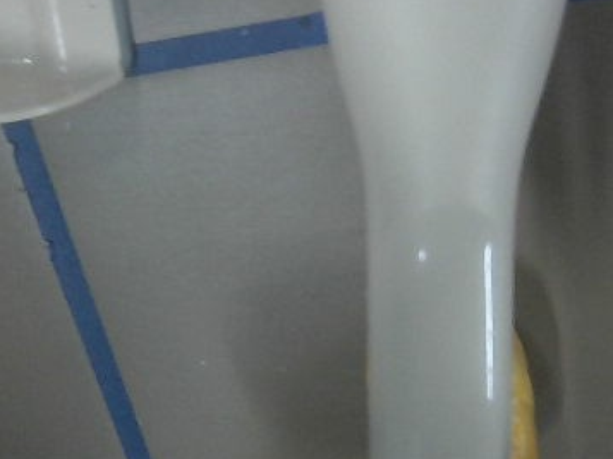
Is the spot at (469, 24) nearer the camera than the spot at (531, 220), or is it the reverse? the spot at (469, 24)
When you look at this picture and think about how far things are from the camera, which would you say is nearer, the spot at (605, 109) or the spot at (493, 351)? the spot at (493, 351)
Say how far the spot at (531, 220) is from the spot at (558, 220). 1.0 cm
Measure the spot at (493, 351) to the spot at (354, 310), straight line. 17.4 cm
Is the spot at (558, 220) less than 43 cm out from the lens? yep
